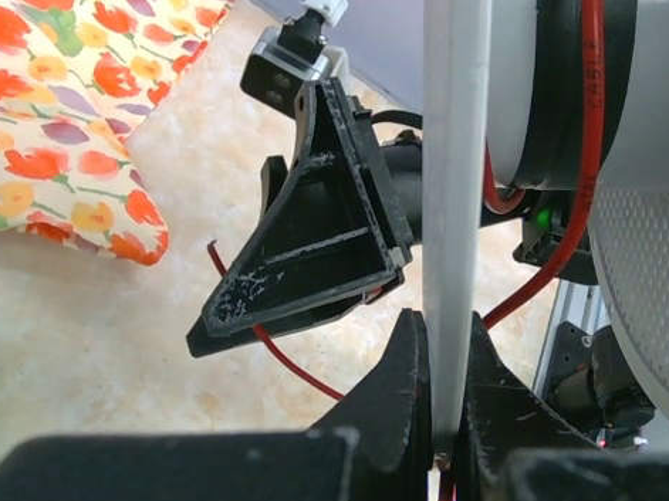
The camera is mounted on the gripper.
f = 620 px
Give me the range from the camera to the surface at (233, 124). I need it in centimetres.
Roughly 64.9cm
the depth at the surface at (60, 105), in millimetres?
Roughly 522mm
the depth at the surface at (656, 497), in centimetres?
Roughly 2.9cm
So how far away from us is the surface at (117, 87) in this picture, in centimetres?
Roughly 61.2cm
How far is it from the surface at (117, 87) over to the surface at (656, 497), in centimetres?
Roughly 64.3cm
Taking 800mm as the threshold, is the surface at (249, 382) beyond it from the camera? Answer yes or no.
No
